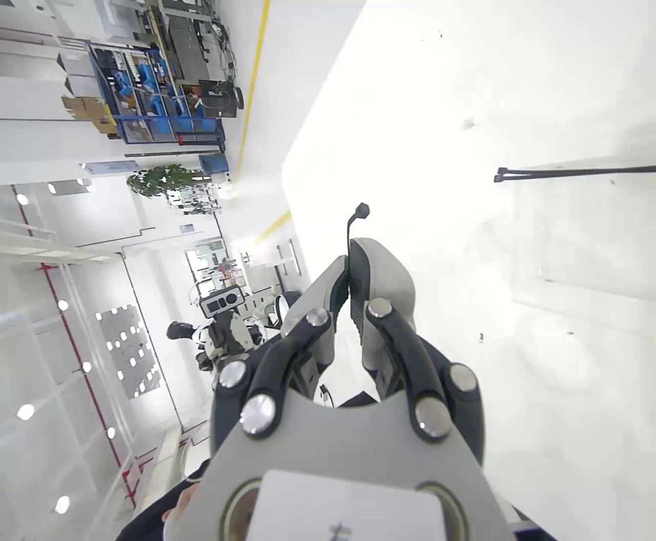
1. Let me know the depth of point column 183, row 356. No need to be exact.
Roughly 19 ft.
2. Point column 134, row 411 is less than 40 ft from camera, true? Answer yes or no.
Yes.
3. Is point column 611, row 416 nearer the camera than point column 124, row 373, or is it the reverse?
Point column 611, row 416.
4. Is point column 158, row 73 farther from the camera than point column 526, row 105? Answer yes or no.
Yes.
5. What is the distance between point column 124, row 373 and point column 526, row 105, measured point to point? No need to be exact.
Roughly 26 ft.
